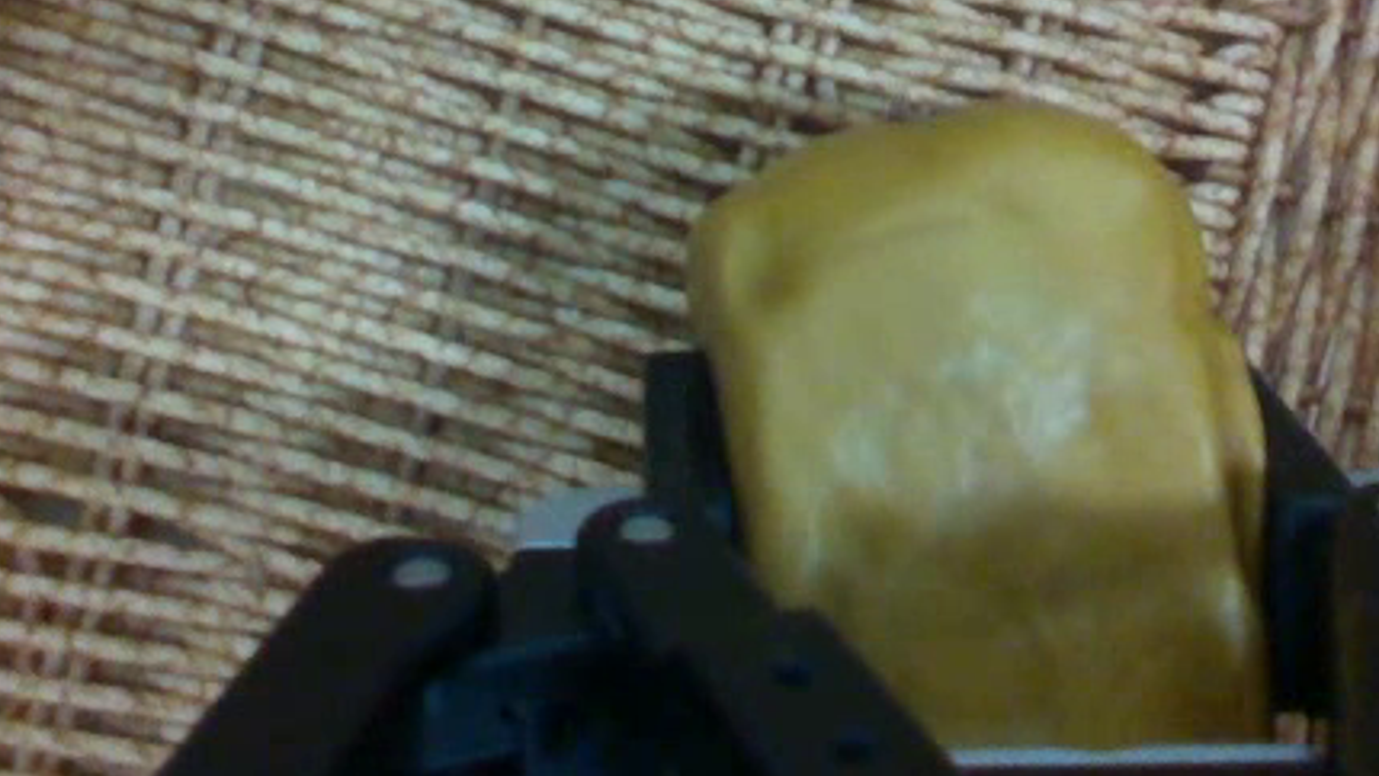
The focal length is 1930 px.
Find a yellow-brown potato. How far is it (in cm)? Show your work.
Position in the image: (989, 392)
Endpoints: (745, 506), (1247, 388)
Size in the image = sqrt((1247 - 745)^2 + (506 - 388)^2) = 516 px
Actual size: about 4.4 cm
Depth = focal length * actual size / size in the image = 1930 * 4.4 / 516 = 16.5 cm
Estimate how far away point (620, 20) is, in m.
0.21
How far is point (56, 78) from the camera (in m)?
0.21
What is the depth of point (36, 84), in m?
0.21
